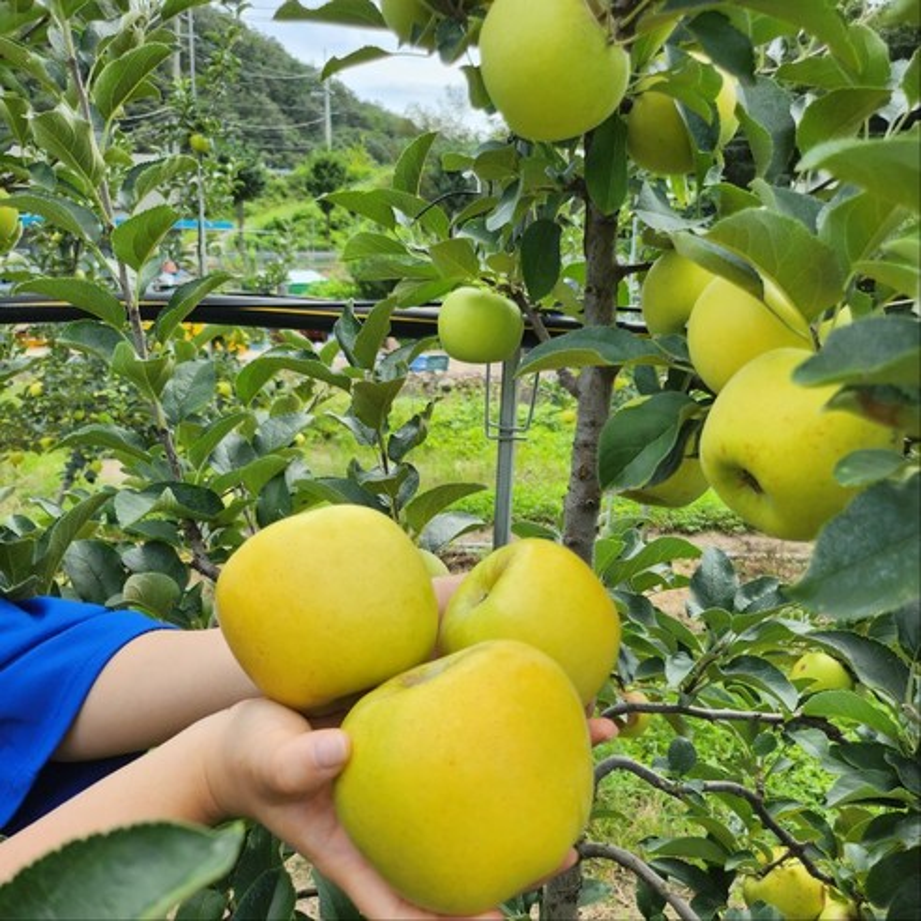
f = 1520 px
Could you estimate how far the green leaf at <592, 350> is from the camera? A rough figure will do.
The camera's distance to the green leaf at <592, 350> comes out to 91 cm.

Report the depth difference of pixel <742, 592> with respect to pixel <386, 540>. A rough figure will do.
Measured from the camera, pixel <742, 592> sits behind pixel <386, 540> by 34 cm.

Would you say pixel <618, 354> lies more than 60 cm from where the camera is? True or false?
true

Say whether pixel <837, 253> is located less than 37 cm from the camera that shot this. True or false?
false

